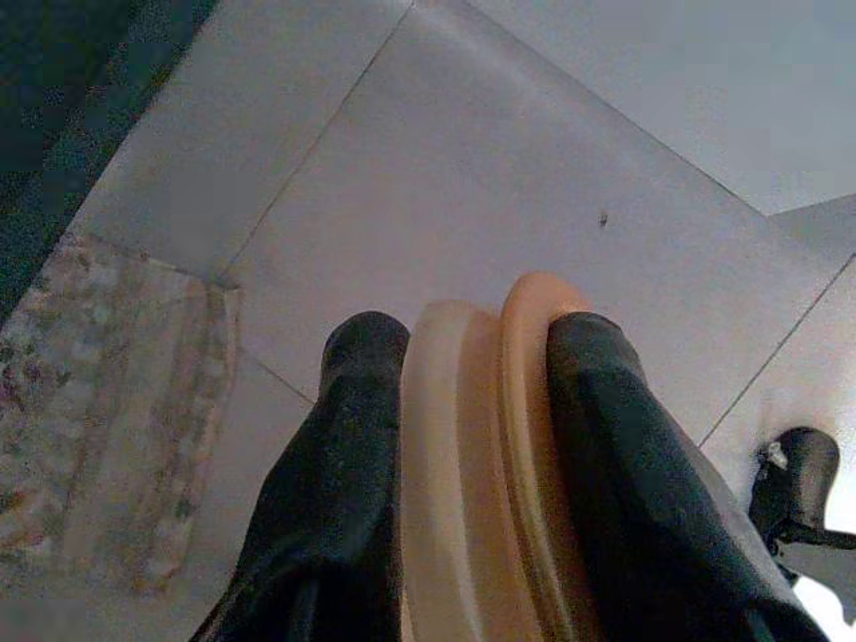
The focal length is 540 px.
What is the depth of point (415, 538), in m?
0.07
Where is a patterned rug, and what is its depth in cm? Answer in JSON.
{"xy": [94, 416], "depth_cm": 62.6}
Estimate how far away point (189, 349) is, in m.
0.63
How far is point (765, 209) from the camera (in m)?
0.59
